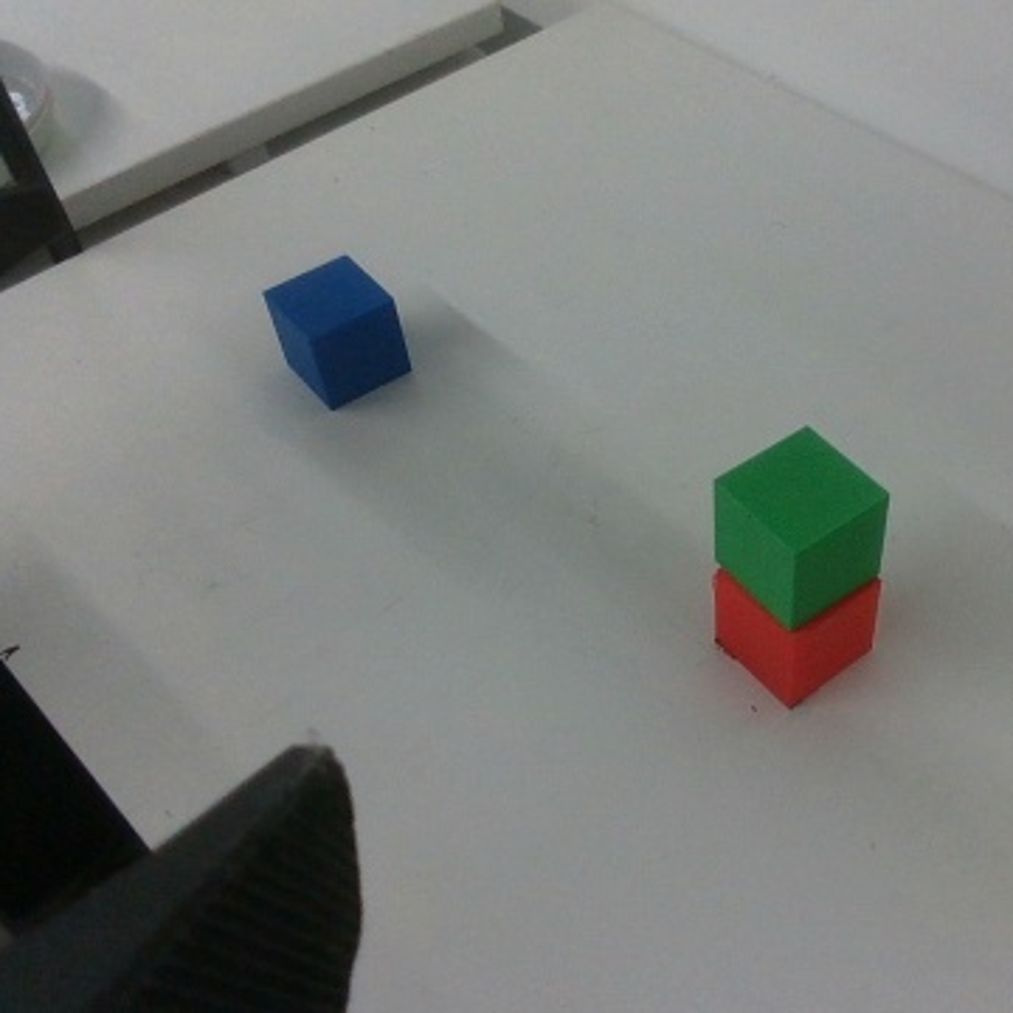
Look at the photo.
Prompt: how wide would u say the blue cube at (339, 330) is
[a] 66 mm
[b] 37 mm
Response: [a] 66 mm

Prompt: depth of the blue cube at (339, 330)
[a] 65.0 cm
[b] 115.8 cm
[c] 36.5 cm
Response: [a] 65.0 cm

